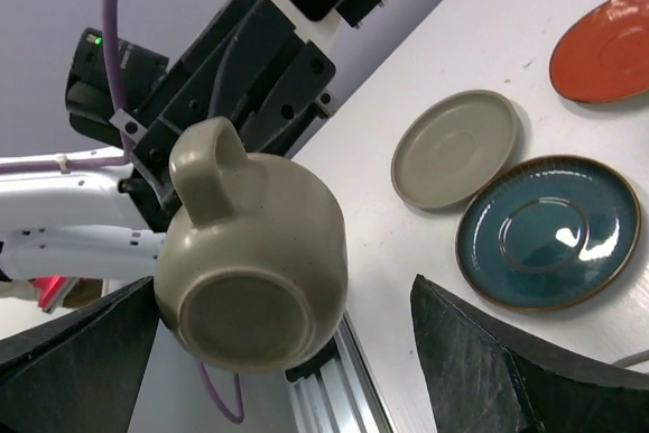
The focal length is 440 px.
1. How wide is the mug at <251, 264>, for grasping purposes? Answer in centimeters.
5.6 cm.
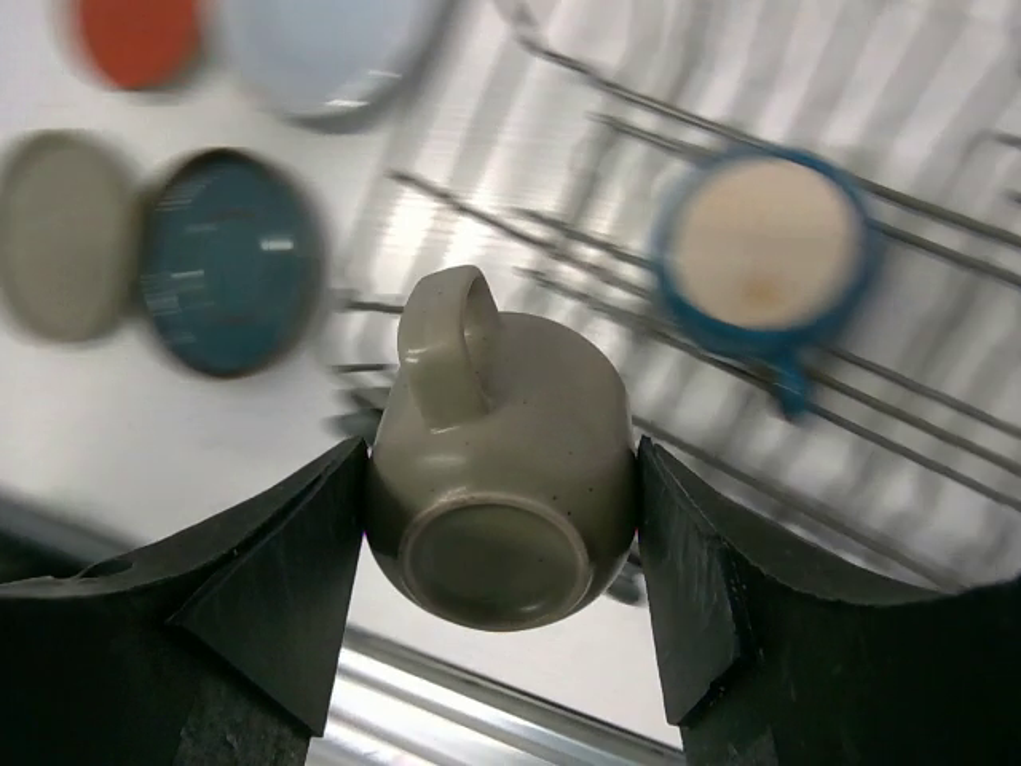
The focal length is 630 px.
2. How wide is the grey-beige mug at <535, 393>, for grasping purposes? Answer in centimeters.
5.6 cm.
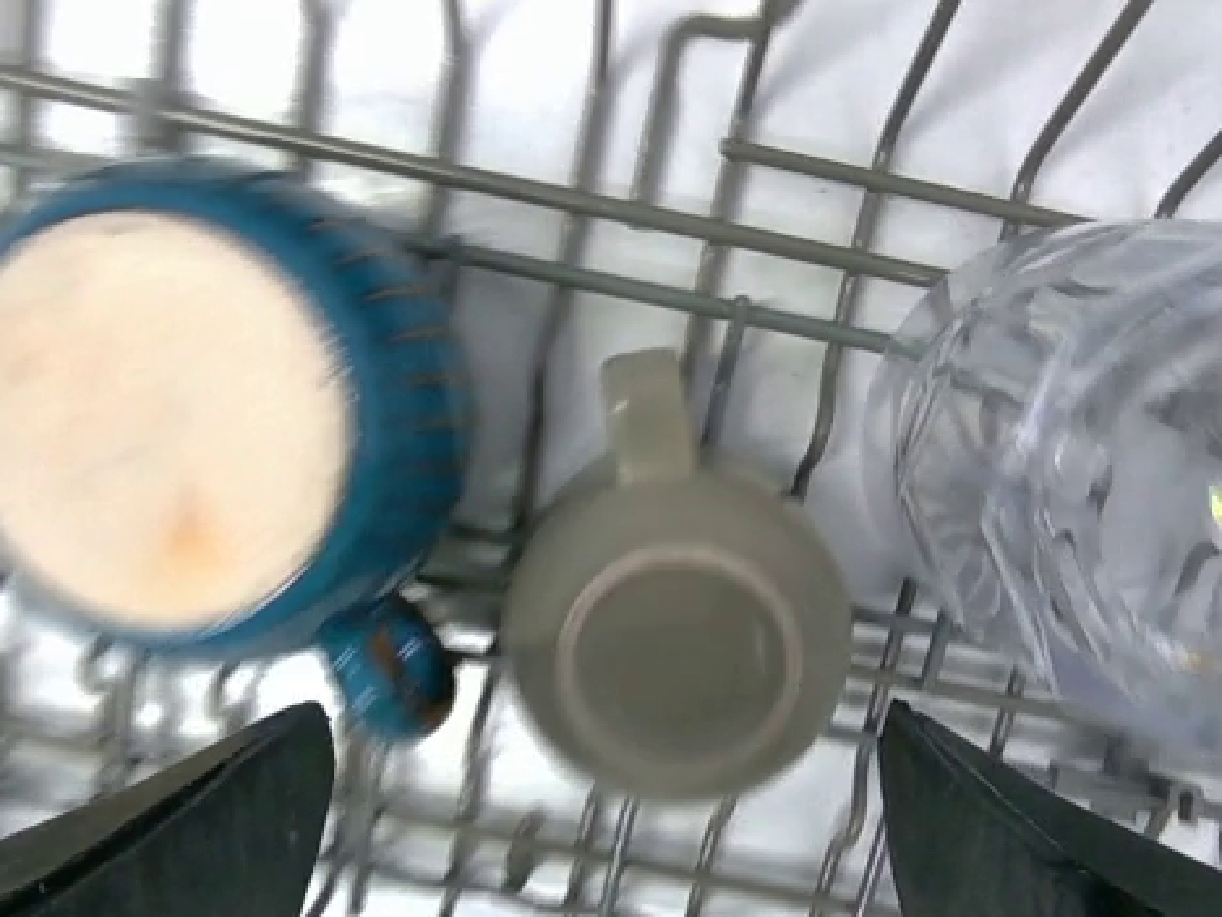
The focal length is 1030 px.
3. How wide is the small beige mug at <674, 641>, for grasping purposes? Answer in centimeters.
5.6 cm.
